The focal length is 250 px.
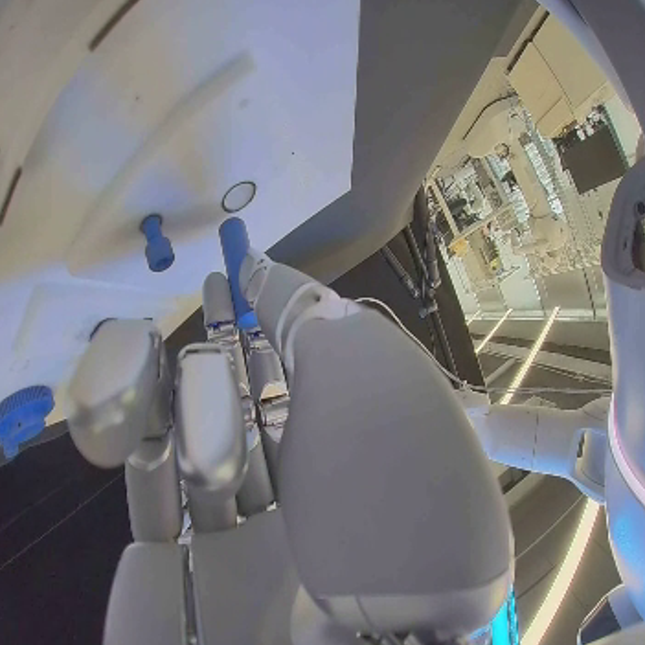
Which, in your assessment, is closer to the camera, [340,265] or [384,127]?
[384,127]

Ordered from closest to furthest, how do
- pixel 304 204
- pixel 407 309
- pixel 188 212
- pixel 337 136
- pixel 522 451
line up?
pixel 188 212, pixel 337 136, pixel 304 204, pixel 522 451, pixel 407 309

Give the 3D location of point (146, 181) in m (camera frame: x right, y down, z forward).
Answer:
(-0.072, -0.049, 0.083)

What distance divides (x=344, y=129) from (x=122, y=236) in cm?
13.7

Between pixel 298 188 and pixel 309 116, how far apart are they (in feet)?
0.195

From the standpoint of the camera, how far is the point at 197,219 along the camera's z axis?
12.7cm

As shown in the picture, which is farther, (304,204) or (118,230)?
(304,204)

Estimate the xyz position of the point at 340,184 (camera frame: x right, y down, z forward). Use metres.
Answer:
(0.017, -0.100, 0.213)

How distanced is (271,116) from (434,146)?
0.225 m

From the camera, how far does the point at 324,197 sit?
0.709 feet

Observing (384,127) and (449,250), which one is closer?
(384,127)

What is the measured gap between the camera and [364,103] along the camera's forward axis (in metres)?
0.133

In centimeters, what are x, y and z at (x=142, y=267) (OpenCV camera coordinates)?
(-10.5, -2.8, 12.3)

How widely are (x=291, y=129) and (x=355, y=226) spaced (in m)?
0.246

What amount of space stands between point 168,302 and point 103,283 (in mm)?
74

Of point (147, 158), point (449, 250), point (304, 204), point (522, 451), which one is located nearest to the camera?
point (147, 158)

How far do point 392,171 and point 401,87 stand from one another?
122mm

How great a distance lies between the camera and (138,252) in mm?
111

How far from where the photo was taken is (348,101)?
12.4 cm

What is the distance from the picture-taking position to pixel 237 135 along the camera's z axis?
0.100 metres

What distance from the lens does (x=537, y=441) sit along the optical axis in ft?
0.946

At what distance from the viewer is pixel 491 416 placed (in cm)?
37.1

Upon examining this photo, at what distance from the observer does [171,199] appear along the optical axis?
0.101m
